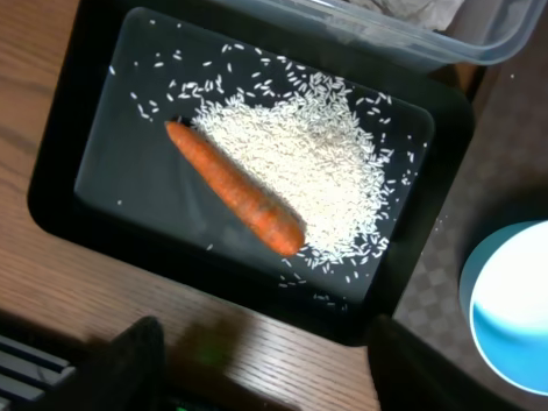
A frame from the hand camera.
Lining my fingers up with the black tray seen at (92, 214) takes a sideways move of 13.6 cm left.
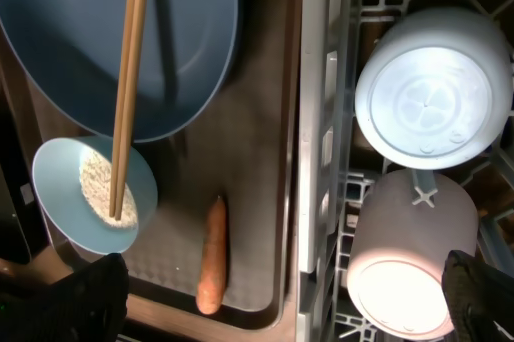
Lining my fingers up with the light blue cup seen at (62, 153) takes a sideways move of 20.0 cm left.
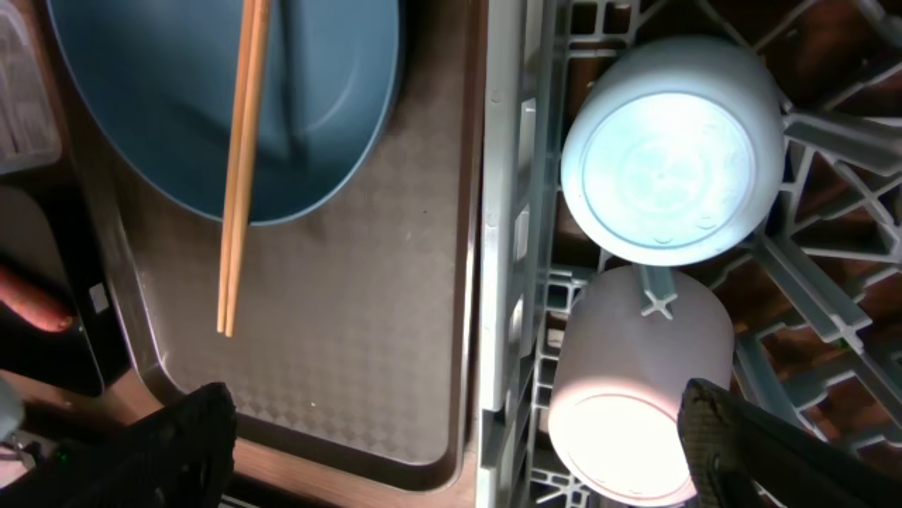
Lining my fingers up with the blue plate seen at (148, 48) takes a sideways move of 18.0 cm left.
